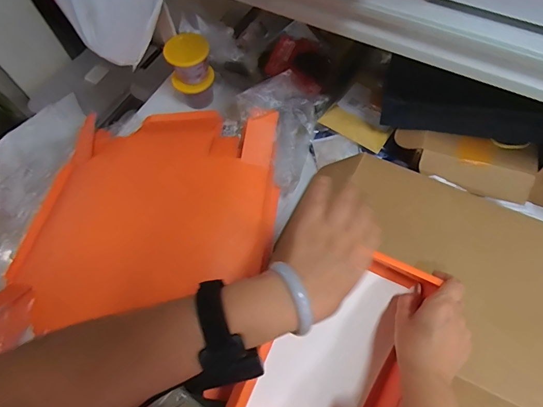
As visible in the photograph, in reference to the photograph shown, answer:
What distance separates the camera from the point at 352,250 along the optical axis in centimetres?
34.4

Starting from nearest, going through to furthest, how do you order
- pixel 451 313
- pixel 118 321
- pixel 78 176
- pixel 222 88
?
1. pixel 118 321
2. pixel 451 313
3. pixel 78 176
4. pixel 222 88

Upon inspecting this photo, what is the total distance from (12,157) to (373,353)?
4.696 feet

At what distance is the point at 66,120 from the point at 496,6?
4.542 ft

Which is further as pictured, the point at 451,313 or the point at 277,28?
the point at 277,28

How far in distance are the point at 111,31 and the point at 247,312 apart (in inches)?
18.63

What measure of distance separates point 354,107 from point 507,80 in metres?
0.258

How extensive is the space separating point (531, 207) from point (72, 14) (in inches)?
31.57

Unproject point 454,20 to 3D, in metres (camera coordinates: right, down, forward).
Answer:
(0.241, -0.239, 0.482)

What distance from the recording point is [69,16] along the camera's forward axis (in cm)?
58.4

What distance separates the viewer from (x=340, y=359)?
0.454 meters

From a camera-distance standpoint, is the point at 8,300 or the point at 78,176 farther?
the point at 78,176

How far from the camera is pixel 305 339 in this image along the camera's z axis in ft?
1.468

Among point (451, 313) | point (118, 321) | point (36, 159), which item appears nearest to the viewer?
point (118, 321)

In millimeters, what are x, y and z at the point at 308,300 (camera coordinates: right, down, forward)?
(32, 83, 324)

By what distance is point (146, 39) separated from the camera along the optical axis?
0.585m

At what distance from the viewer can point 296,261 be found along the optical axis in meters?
0.334

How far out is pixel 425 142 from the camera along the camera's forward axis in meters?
0.598

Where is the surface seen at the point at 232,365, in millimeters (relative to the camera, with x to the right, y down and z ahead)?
(-34, 143, 339)

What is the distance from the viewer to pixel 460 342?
0.379 meters

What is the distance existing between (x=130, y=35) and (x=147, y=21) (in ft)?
0.108

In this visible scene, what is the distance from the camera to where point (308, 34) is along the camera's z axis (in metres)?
0.778

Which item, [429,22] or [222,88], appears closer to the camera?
[429,22]
